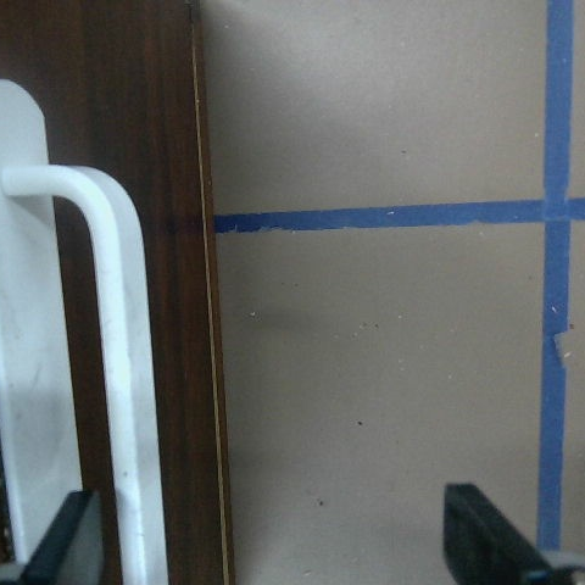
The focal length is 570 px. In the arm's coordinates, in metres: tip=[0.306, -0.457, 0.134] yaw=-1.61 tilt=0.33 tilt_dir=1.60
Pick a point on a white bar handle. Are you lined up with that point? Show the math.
White bar handle: pixel (121, 367)
Going straight down, the gripper lands at: (338, 373)
Gap right in the image ≈ -0.027 m
Gap up in the image ≈ 0.044 m
Image right, in the arm's axes = (cos(yaw), sin(yaw)) = (cos(-1.61), sin(-1.61)) = (-0.039, -0.999)
Image up, in the arm's axes = (-sin(yaw), cos(yaw)) = (0.999, -0.039)
Move = gap right × image right + gap up × image up = -0.027 × (-0.039, -0.999) + 0.044 × (0.999, -0.039) = (0.045, 0.025) m
New position = tip + move = (0.306, -0.457) + (0.045, 0.025) = (0.351, -0.432) m
Length of the move = √(0.045² + 0.025²) = 0.051 m
Lined up (within 0.02 m)? 0.051 ≥ 0.02, so no
